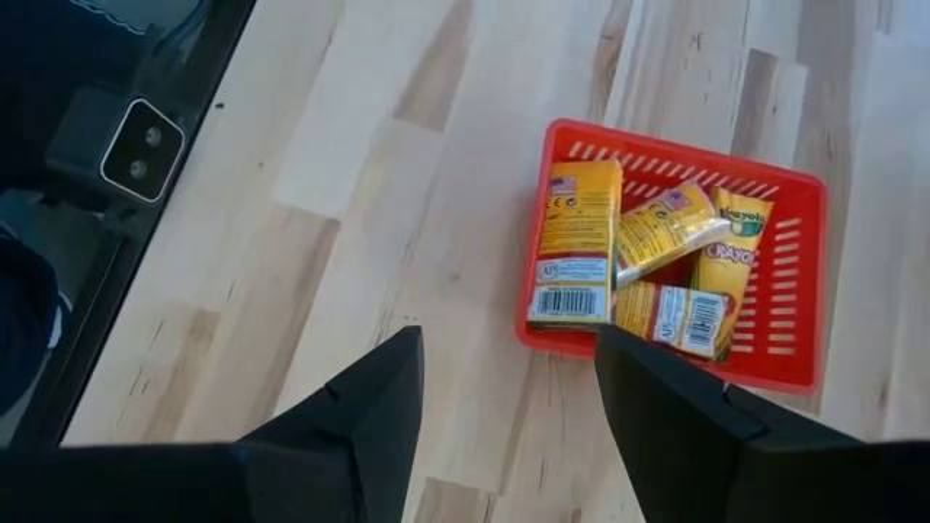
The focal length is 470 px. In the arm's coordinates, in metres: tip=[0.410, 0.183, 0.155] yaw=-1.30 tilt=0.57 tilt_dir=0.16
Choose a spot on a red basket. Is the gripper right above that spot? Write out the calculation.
Red basket: at (773, 362)
Spot straight below the gripper: (473, 353)
Gap right in the image ~ 0.156 m
Gap up in the image ~ -0.005 m
Image right, in the arm's axes = (cos(yaw), sin(yaw)) = (cos(-1.30), sin(-1.30)) = (0.267, -0.964)
Image up, in the arm's axes = (-sin(yaw), cos(yaw)) = (0.964, 0.267)
Move = gap right * image right + gap up * image up = 0.156 * (0.267, -0.964) + (-0.005) * (0.964, 0.267) = (0.037, -0.152) m
New position = tip + move = (0.410, 0.183) + (0.037, -0.152) = (0.447, 0.031) m
Length of the move = sqrt(0.037**2 + (-0.152)**2) = 0.156 m
Lined up (within 0.02 m)? 0.156 >= 0.02, so no
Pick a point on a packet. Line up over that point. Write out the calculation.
Packet: at (573, 291)
Spot straight below the gripper: (473, 353)
Gap right in the image ~ 0.040 m
Gap up in the image ~ 0.026 m
Image right, in the arm's axes = (cos(yaw), sin(yaw)) = (cos(-1.30), sin(-1.30)) = (0.267, -0.964)
Image up, in the arm's axes = (-sin(yaw), cos(yaw)) = (0.964, 0.267)
Move = gap right * image right + gap up * image up = 0.040 * (0.267, -0.964) + 0.026 * (0.964, 0.267) = (0.036, -0.032) m
New position = tip + move = (0.410, 0.183) + (0.036, -0.032) = (0.446, 0.151) m
Length of the move = sqrt(0.036**2 + (-0.032)**2) = 0.048 m
Lined up before moving (within 0.02 m)? 0.048 >= 0.02, so no
